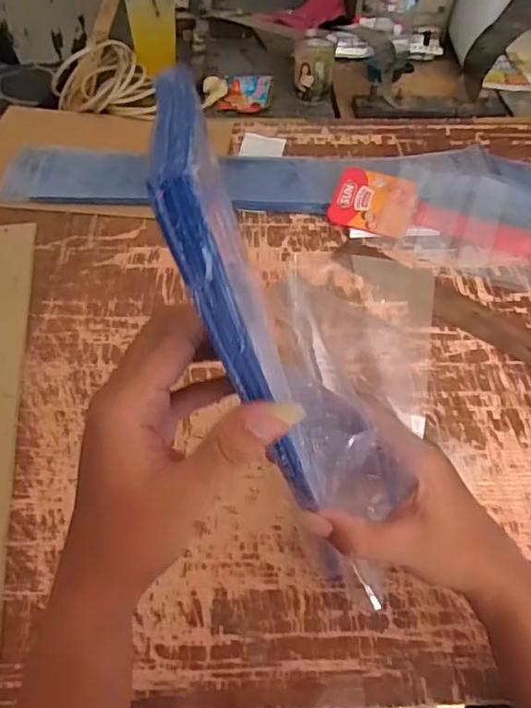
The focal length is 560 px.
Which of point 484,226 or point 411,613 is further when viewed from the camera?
point 484,226

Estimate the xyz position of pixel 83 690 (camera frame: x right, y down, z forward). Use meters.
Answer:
(-0.087, 0.160, 0.263)

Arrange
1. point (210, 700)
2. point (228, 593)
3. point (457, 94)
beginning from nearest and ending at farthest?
point (210, 700) → point (228, 593) → point (457, 94)

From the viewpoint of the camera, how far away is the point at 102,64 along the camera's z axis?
92.8 centimetres

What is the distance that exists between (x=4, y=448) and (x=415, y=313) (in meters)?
0.443

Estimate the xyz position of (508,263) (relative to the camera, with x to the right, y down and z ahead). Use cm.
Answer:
(29.1, -10.8, 67.8)

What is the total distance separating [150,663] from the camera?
1.340 ft

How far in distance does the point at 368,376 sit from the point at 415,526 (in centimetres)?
25.2

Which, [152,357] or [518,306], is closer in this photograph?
[152,357]

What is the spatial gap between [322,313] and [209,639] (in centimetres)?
34.8

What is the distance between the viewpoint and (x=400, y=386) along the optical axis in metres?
0.563

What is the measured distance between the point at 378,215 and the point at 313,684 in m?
0.520

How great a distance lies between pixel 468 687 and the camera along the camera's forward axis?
404 mm

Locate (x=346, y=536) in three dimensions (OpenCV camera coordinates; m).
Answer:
(0.047, 0.106, 0.326)

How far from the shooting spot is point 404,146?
2.779 feet

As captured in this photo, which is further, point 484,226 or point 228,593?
point 484,226

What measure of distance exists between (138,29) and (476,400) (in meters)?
0.782

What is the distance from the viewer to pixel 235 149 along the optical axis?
820mm

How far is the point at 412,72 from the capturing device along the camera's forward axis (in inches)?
40.38

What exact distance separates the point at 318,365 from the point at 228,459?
0.093m

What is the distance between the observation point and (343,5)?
1102mm

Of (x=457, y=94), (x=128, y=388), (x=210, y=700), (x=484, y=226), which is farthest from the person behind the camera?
(x=457, y=94)

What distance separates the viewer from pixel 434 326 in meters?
0.617
